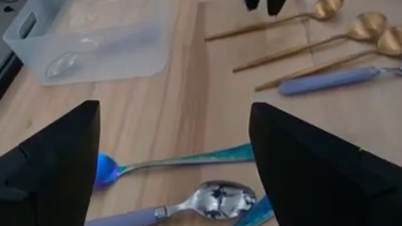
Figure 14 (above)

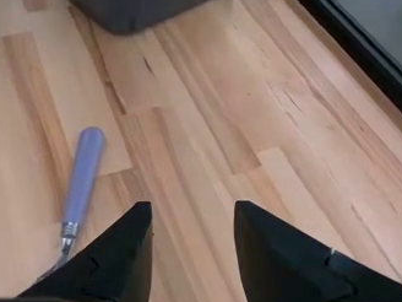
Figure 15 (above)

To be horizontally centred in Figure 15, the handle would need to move right.
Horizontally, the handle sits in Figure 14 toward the right.
